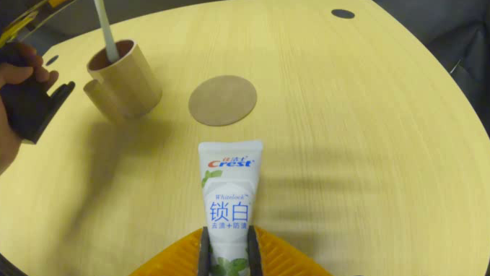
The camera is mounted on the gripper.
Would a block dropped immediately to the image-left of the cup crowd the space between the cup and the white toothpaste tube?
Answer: no
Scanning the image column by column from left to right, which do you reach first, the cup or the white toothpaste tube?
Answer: the cup
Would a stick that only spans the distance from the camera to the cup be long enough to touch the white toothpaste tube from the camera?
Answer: yes
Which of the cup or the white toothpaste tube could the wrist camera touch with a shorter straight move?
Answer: the white toothpaste tube
